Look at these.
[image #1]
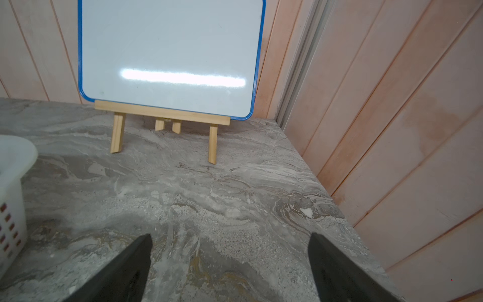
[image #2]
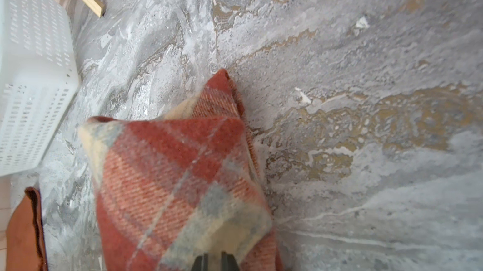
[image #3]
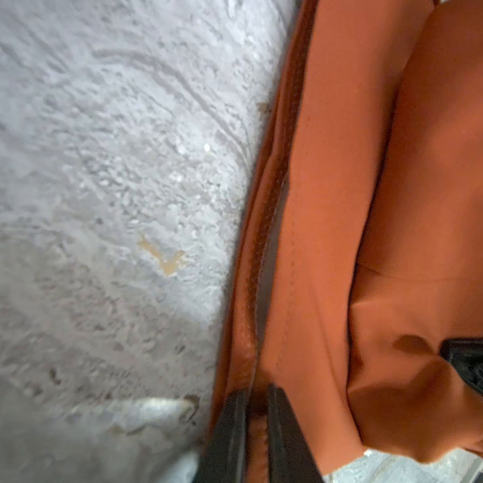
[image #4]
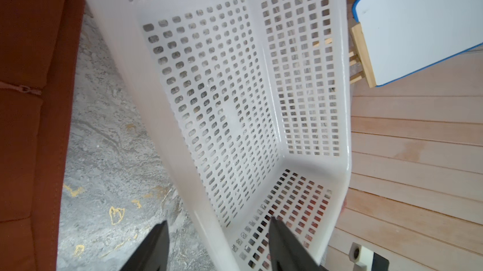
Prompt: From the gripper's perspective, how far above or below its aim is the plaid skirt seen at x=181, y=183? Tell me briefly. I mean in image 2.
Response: Offset is 2.4 centimeters up.

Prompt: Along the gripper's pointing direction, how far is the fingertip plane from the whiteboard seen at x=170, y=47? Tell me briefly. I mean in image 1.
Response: About 26.2 centimeters.

